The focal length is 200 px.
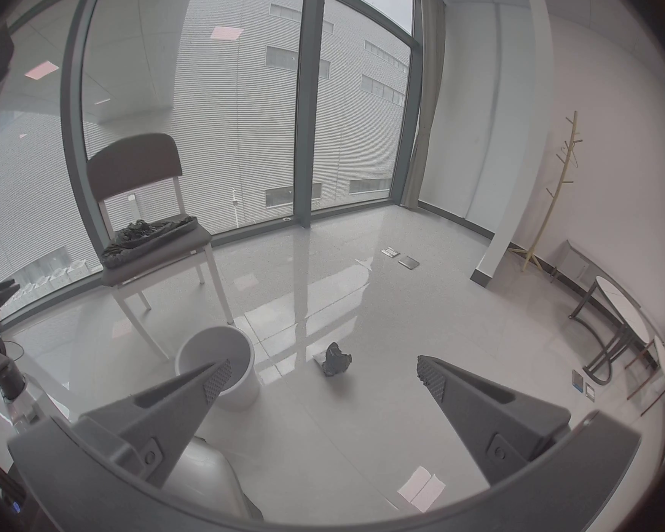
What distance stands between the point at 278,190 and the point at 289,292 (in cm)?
91.9

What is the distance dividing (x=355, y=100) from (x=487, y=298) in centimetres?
195.2

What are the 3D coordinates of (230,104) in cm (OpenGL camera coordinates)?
(-64.1, 103.8, -93.7)

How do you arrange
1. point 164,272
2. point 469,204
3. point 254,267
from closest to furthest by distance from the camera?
1. point 164,272
2. point 254,267
3. point 469,204

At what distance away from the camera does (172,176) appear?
0.637 m

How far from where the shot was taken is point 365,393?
0.642 meters

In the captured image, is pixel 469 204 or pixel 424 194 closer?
pixel 469 204

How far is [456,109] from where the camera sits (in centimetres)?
170.6

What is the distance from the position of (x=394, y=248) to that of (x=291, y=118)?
1.295m

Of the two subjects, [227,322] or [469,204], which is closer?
[227,322]

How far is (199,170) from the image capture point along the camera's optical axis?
1.033 m

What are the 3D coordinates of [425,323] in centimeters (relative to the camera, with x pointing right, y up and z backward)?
(47.8, -29.4, -93.7)

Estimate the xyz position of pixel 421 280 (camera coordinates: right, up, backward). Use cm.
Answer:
(58.9, -9.3, -123.7)

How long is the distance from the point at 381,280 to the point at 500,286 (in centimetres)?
102.2

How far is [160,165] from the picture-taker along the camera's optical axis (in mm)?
571

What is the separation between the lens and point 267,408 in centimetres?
55.9

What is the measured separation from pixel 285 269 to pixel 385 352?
2.425 feet

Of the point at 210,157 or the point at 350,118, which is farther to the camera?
the point at 350,118

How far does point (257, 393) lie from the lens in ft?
1.874

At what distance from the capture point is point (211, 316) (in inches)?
32.49

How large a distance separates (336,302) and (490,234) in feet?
7.316

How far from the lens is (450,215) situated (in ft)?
7.656

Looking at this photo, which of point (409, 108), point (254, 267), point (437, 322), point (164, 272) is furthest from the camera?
point (409, 108)
